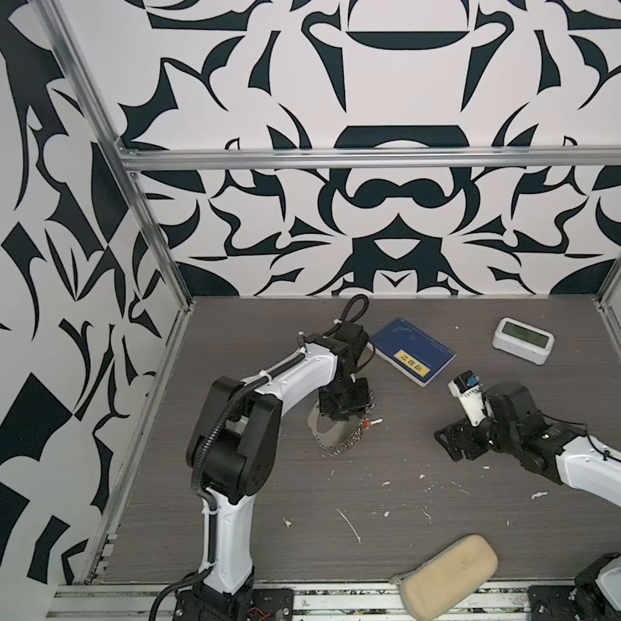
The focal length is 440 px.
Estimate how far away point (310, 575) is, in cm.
79.7
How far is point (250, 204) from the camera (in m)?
1.047
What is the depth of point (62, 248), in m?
0.800
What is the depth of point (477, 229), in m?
1.109
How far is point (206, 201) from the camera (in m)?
1.038
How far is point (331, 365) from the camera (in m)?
0.696
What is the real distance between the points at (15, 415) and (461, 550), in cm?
76.1
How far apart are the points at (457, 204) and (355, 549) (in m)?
0.786
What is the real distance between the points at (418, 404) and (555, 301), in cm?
52.8
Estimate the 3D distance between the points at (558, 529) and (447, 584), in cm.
24.6
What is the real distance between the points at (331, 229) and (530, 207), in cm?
48.4
